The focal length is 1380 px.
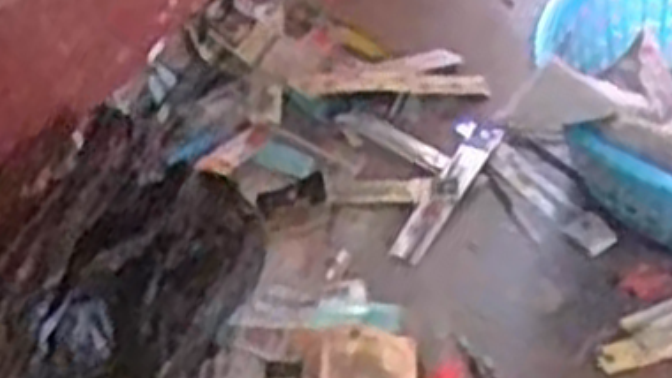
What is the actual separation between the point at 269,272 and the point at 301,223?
0.059 meters

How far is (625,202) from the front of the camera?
101.7 centimetres

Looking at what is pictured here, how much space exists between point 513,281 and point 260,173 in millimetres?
235

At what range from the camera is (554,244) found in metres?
1.072

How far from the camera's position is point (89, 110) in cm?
108.9

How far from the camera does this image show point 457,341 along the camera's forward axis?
0.998 metres

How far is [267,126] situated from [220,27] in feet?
0.342

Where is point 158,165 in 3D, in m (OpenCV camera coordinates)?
(-0.129, -0.017, 1.023)

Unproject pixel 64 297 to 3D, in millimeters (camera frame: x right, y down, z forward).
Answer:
(-178, 72, 920)

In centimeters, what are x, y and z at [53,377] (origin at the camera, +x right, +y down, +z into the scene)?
(-18.0, 12.1, 89.3)

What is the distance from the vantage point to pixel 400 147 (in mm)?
1161

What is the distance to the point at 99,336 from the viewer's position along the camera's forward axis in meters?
0.925

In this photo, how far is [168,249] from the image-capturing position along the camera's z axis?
98.7cm

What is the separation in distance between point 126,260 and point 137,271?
0.010 metres

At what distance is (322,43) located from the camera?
1.260m

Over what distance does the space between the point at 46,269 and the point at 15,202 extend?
15.1 centimetres

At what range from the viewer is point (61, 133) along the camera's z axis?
1.079 metres

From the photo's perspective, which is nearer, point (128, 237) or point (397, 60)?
point (128, 237)

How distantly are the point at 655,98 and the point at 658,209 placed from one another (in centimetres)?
8.6
